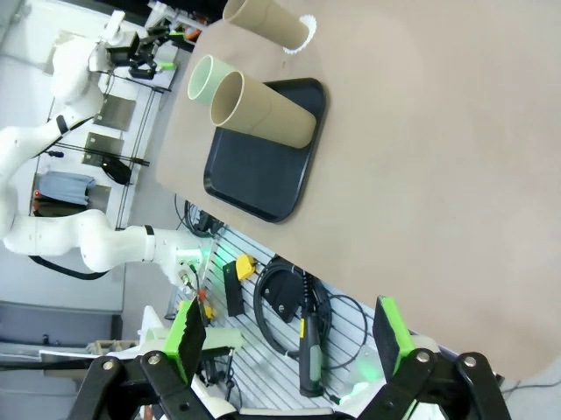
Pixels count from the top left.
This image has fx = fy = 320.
Camera distance of the tray at <263, 165>? A rough figure will do.
60 centimetres
Compared to the spot at <81, 59>, how much farther from the lens is the spot at <182, 269>? A rough figure will do.
44 centimetres
Checking: how far is the spot at <458, 23> from my camera right now? A rough figure will do.
33 centimetres
Not the pixel distance, the real one: how far is the tray at <263, 165> from the spot at <81, 59>? A rough figure will do.
48 centimetres
The spot at <458, 23> from the spot at <424, 94>, distance? A rough figure will do.
13 centimetres
The spot at <182, 269> to the spot at <126, 346>, how far? A rough figure will do.
288 centimetres
Quick one: depth of the spot at <126, 346>? A rough figure will do.
309 centimetres
